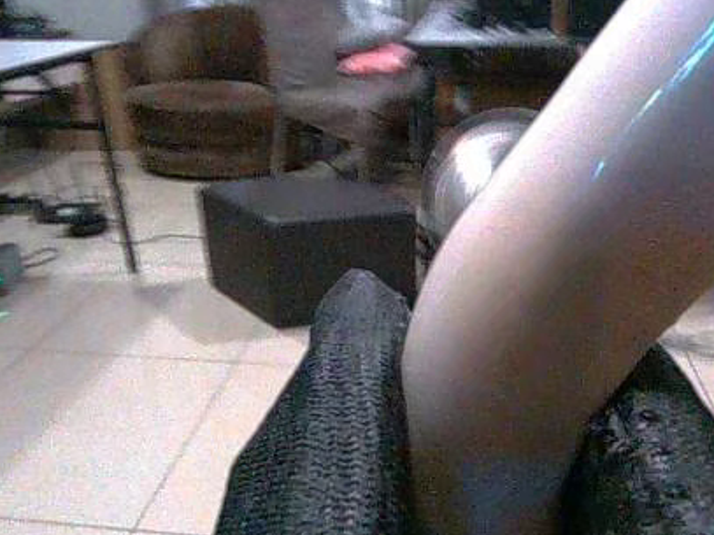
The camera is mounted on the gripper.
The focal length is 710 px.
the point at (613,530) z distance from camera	59 mm
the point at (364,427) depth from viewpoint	63 mm
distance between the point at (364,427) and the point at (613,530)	23 mm
